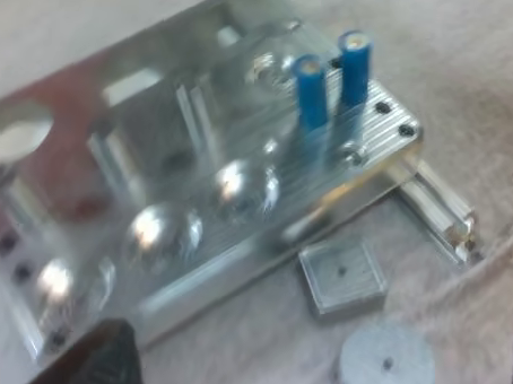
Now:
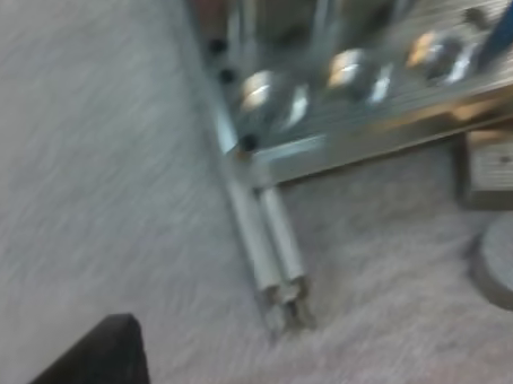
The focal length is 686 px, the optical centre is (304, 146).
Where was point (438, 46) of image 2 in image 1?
[243, 176]
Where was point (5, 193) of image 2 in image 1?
out of view
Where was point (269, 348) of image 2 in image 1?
out of view
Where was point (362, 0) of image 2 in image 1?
[152, 153]
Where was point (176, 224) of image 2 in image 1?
out of view
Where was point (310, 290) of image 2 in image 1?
out of view
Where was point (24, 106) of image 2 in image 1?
out of view
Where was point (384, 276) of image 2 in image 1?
out of view
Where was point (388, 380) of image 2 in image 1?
out of view
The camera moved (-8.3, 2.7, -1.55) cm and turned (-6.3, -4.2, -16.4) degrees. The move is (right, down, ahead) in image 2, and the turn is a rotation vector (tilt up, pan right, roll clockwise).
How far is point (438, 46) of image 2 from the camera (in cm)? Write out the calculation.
Same point in image 1: (243, 176)
Lens distortion: small
With the camera's turn undone = (243, 176) rotated by (6.3, 4.2, 16.4) degrees = (297, 90)
Parallax in x = 297 - 438 = -141 px
Pixels from centre = 297 - 304 = -7 px
Depth = (focal length * move right - pixels from centre * move ahead) / parallax = (686 * (-8.3) - (-7) * (-1.55)) / (-141) = (-5693.8 - 10.85) / (-141) = -5704.65 / (-141) = 40.5 cm
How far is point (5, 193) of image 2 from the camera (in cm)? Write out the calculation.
Same point in image 1: out of view, so can't triangulate
Depth by eye: about 39.5 cm
